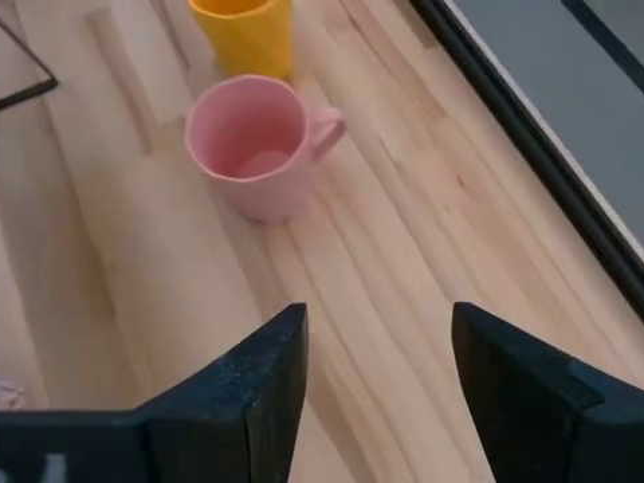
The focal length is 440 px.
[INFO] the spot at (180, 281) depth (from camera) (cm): 38.0
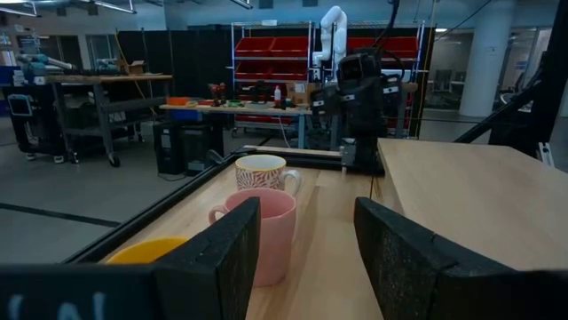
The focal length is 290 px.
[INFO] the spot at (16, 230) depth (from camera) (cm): 219.8
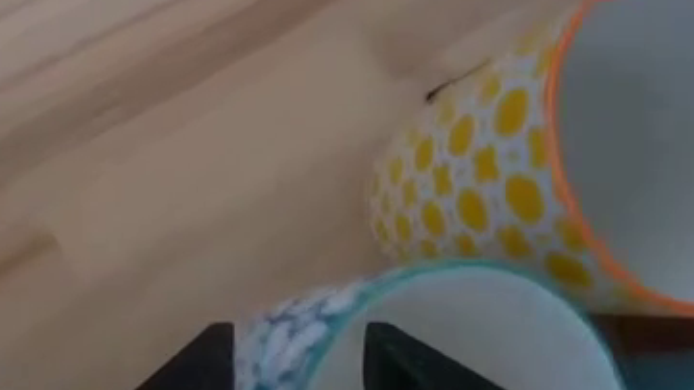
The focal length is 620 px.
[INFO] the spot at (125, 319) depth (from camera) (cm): 33.4
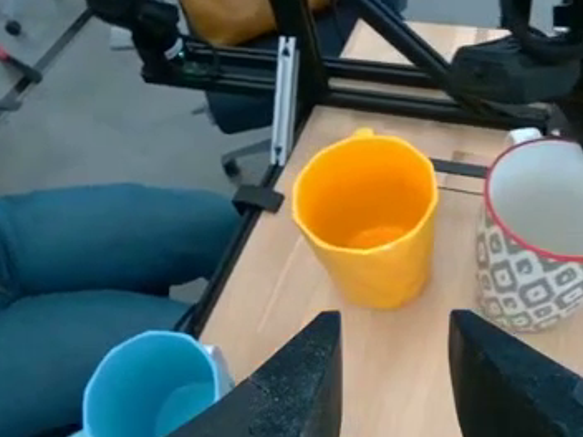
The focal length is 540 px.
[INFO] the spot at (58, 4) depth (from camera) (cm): 263.7
